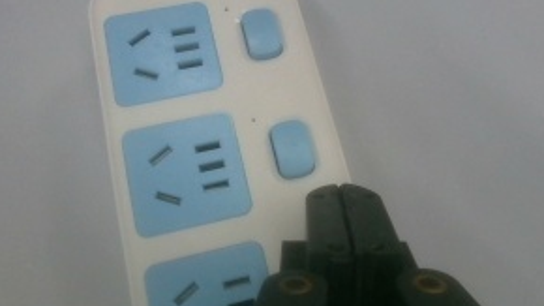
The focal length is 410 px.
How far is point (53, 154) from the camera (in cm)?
15.2
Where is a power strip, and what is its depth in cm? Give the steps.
Position in the image: (226, 149)
Opposite edges: (110, 171), (336, 134)
Apparent size = sqrt((336 - 110)^2 + (171 - 134)^2) = 229 px
Physical size: about 7.0 cm
Depth = focal length * physical size / apparent size = 410 * 7.0 / 229 = 12.5 cm
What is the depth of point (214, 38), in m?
0.137
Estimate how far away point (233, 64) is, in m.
0.134
